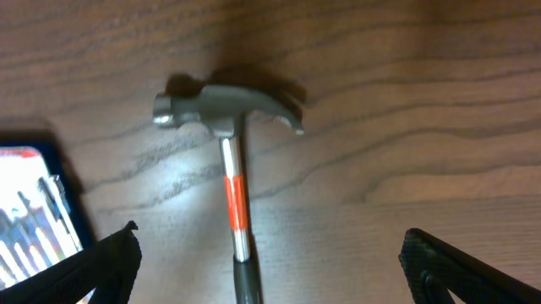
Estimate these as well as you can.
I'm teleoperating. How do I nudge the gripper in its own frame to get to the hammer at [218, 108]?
22 millimetres left; 38 millimetres up; 45 millimetres forward
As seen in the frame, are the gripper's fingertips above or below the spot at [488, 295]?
Above
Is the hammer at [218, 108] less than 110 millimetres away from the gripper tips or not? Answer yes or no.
Yes
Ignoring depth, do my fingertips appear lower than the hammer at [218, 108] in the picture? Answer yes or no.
Yes
